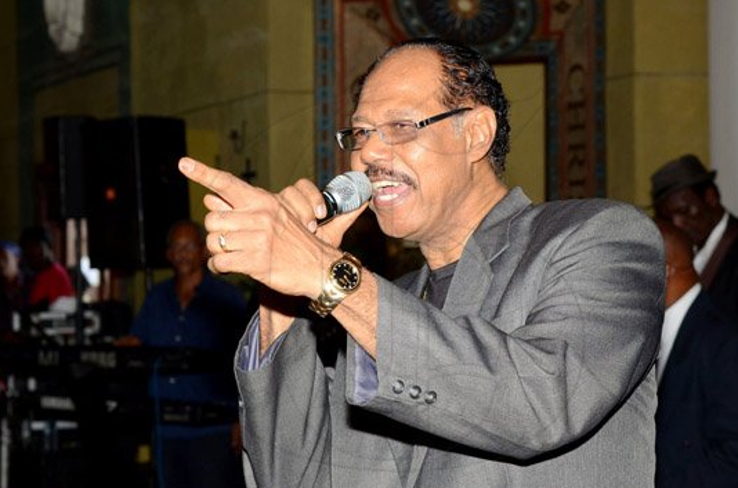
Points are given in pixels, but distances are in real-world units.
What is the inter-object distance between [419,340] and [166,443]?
421 centimetres

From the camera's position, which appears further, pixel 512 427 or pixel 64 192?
pixel 64 192

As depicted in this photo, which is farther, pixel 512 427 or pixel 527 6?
pixel 527 6

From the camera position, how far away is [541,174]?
2.14 meters

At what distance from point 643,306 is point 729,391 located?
5.44ft

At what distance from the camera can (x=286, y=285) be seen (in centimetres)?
152

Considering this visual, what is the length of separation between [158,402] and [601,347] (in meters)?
3.66

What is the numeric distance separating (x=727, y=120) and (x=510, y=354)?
531 centimetres

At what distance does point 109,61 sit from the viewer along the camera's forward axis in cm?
1133

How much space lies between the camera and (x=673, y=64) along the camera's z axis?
755 centimetres

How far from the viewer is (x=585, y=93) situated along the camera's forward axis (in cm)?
780

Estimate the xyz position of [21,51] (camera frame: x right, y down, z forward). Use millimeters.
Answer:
(-3497, -1933, 14351)

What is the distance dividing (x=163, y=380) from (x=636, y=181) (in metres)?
3.11

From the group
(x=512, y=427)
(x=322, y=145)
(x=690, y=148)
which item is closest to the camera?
(x=512, y=427)

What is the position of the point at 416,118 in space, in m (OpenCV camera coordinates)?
(0.06, -0.17, 1.88)

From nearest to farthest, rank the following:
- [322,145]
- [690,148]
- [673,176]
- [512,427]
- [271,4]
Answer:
[512,427]
[322,145]
[673,176]
[690,148]
[271,4]

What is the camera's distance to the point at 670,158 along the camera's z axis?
7407mm

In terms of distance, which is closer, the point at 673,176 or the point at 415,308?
the point at 415,308

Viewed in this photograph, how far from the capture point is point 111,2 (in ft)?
37.6

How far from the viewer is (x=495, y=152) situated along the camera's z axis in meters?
2.05

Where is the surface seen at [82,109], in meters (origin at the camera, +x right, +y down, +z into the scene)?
(-2.46, -1.15, 12.23)

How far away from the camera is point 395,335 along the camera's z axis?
1.59m

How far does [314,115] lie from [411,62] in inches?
6.0
